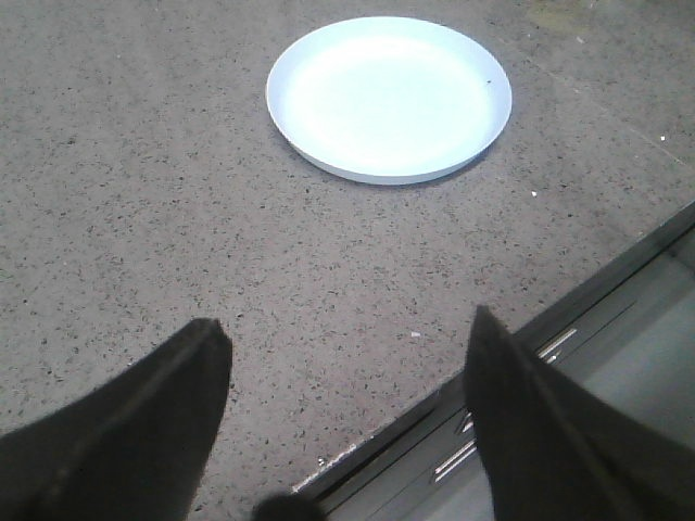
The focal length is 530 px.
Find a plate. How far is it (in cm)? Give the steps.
Location: (387, 100)
Endpoints: (266, 100), (510, 100)
Size in pixels = 510 - 266 = 244 px
Real size ~ 18.2 cm
Distance from the camera = focal length * real size / size in pixels = 530 * 18.2 / 244 = 39.5 cm
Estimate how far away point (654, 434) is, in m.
0.074
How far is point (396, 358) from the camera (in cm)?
29.6
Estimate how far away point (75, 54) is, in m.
0.463
